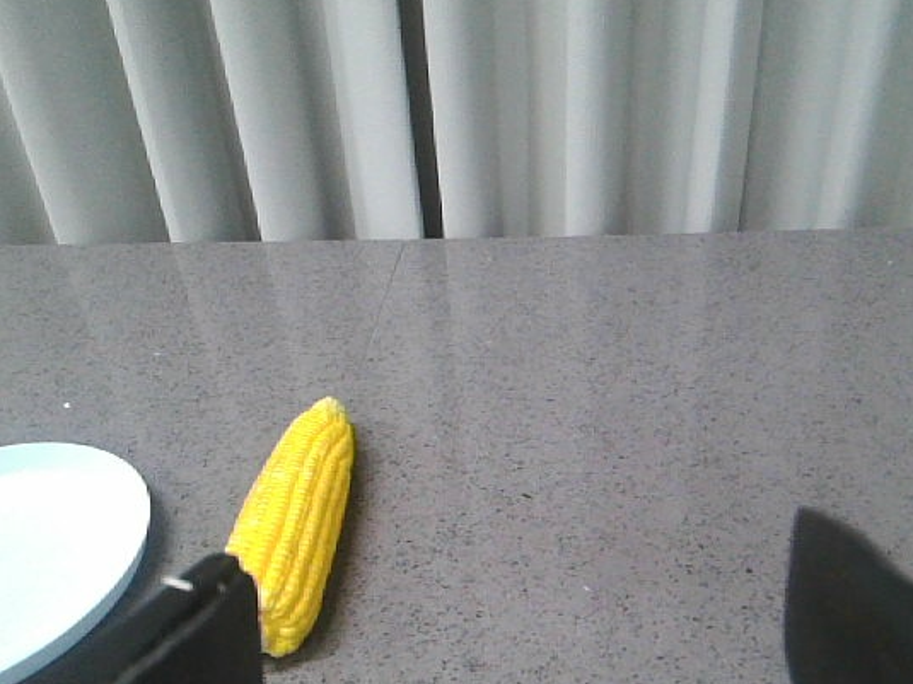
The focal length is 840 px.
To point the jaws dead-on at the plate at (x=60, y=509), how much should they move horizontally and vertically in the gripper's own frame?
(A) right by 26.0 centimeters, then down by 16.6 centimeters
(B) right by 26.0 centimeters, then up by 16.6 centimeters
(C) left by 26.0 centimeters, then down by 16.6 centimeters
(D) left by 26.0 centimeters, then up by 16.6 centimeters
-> C
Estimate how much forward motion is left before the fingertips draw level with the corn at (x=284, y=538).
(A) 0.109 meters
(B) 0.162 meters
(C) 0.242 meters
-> C
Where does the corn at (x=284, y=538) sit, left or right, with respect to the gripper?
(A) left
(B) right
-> A
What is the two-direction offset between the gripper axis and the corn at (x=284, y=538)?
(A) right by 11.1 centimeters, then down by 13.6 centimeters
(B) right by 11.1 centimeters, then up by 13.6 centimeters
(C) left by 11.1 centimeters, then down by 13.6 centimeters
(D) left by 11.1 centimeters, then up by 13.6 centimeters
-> C
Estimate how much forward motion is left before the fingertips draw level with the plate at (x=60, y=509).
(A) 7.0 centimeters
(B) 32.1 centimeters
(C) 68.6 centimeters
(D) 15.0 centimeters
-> B
